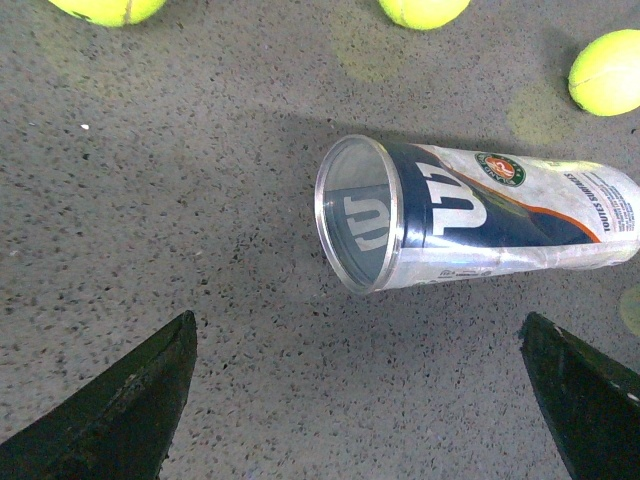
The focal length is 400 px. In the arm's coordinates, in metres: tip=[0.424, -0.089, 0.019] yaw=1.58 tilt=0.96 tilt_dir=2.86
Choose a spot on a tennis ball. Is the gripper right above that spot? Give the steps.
Tennis ball: at (605, 70)
Where the gripper would land: (252, 362)
Error right in the picture ~ 0.260 m
Error up in the picture ~ 0.238 m
Picture right, in the arm's axes = (cos(yaw), sin(yaw)) = (cos(1.58), sin(1.58)) = (-0.009, 1.000)
Picture up, in the arm's axes = (-sin(yaw), cos(yaw)) = (-1.000, -0.009)
Move = error right * picture right + error up * picture up = 0.260 * (-0.009, 1.000) + 0.238 * (-1.000, -0.009) = (-0.240, 0.258) m
New position = tip + move = (0.424, -0.089) + (-0.240, 0.258) = (0.184, 0.169) m
Length of the move = sqrt((-0.240)**2 + 0.258**2) = 0.352 m
Lined up (within 0.02 m)? 0.352 >= 0.02, so no
